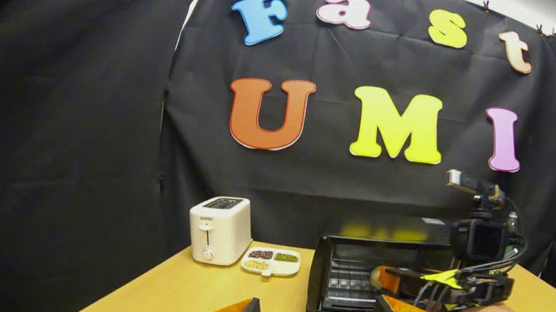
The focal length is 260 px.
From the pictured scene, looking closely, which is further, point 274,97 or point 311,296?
point 274,97

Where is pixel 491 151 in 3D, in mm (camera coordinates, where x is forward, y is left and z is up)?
(709, -772, 54)

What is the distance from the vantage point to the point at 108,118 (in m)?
0.677

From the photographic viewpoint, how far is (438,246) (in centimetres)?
31.0

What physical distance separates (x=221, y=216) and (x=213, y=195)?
341mm

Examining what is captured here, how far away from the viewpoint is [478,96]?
0.741 metres

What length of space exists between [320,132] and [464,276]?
68.7 cm

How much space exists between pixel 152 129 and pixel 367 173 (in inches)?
29.82

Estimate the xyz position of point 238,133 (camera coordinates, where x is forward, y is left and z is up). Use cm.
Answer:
(88.1, 13.7, 9.0)

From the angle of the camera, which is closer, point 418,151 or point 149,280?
point 149,280

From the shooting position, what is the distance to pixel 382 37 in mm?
826

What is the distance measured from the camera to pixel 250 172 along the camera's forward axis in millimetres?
862

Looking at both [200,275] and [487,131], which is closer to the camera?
[200,275]

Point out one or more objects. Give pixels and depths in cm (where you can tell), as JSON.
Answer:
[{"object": "oven", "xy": [366, 262]}, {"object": "wooden table", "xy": [132, 306], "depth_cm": 33.1}]

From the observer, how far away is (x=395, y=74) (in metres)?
0.810

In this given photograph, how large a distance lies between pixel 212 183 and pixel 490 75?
46.16 inches

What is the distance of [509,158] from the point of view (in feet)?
2.216

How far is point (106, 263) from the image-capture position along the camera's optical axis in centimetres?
64.4
